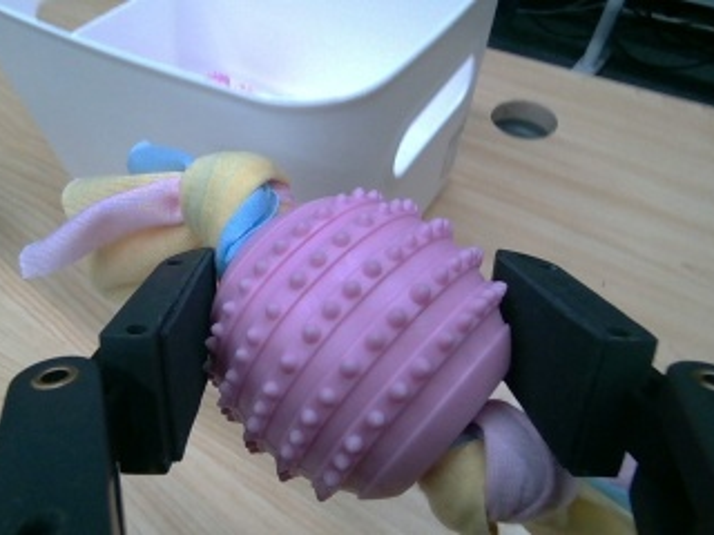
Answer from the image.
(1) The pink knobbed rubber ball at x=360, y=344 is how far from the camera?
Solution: ~7.5 cm
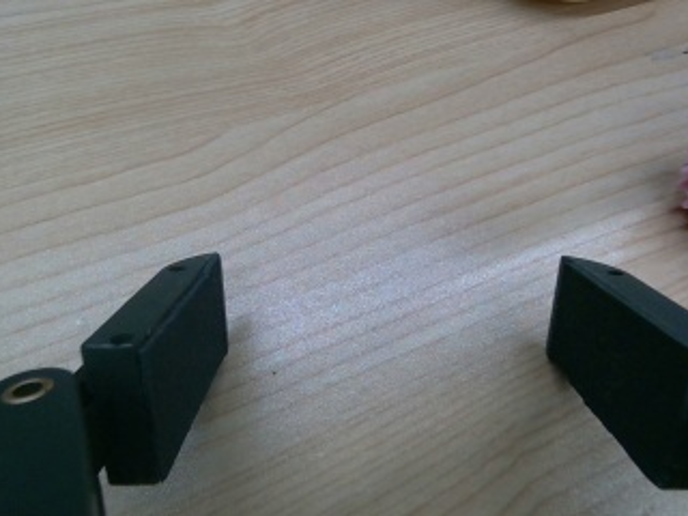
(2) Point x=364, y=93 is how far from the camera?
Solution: ~14.5 cm
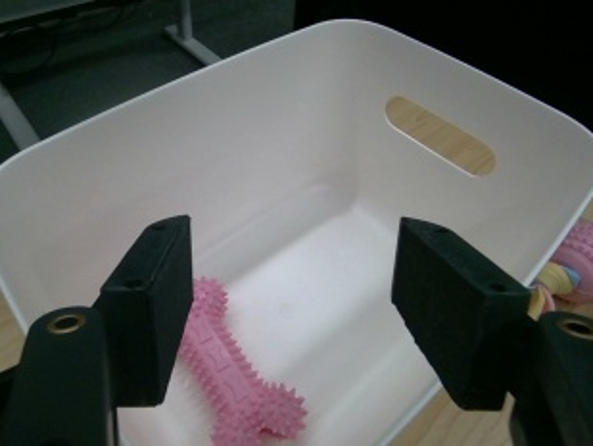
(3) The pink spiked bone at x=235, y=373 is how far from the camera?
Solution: ~23.7 cm
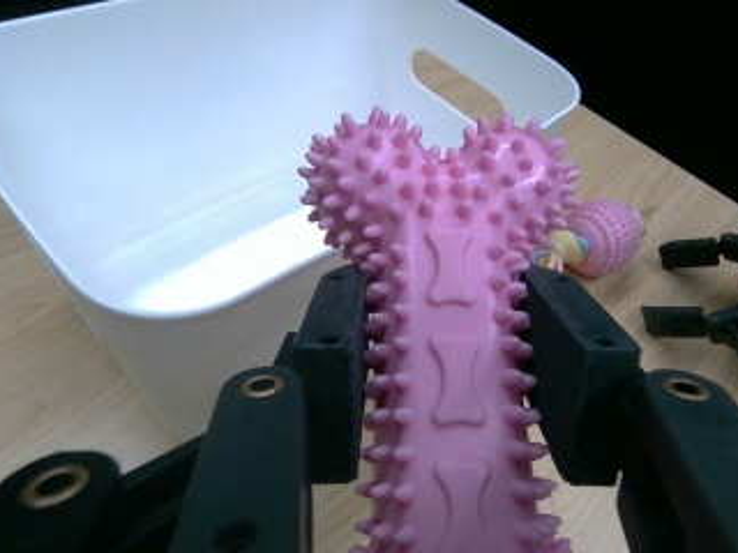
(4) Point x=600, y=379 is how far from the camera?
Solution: ~7.2 cm
